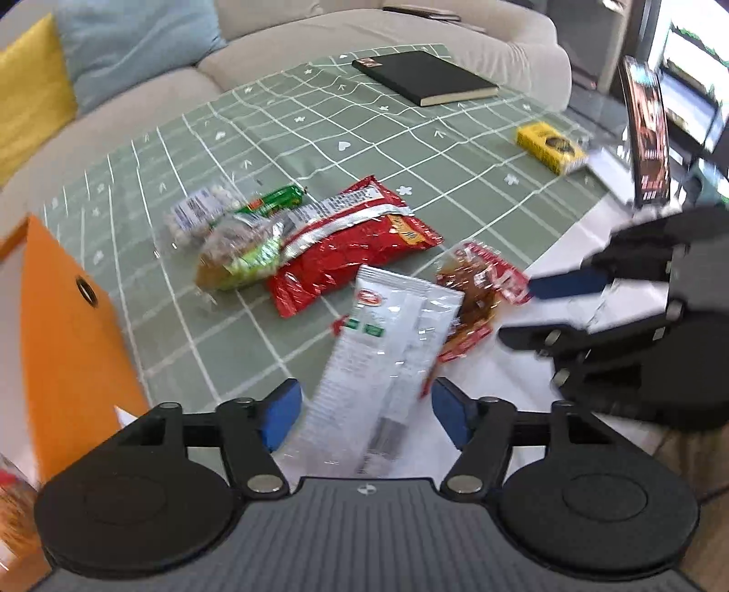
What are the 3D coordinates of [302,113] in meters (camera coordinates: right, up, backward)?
(-0.081, 0.244, -0.381)

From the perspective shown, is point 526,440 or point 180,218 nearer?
point 526,440

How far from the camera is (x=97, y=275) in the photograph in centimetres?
25.7

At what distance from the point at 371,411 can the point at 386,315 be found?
0.047 metres

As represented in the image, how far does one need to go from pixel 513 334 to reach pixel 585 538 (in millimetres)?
137

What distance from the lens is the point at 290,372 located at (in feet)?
0.664

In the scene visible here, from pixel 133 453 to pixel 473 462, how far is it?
3.08 inches

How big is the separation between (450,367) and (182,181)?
1.091 feet

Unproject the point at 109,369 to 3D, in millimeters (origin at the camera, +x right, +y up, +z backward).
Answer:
(-157, -39, -162)

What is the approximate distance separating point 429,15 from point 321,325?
99.9cm

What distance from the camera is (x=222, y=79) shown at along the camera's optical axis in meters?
0.526

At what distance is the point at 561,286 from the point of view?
17.3cm

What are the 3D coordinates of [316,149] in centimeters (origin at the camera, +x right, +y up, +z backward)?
(-5.1, 16.2, -32.8)

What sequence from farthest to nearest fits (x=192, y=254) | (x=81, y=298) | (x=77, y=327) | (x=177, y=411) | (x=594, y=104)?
(x=594, y=104)
(x=192, y=254)
(x=81, y=298)
(x=77, y=327)
(x=177, y=411)

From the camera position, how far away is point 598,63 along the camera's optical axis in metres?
1.318

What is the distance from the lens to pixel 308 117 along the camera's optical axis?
0.374 meters

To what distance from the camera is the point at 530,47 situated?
0.673 m

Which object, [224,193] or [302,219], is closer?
[302,219]

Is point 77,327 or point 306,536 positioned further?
point 77,327

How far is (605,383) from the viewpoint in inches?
4.04

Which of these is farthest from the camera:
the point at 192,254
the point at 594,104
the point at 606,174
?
the point at 594,104

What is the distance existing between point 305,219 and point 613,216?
0.293m

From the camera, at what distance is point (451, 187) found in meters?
0.286
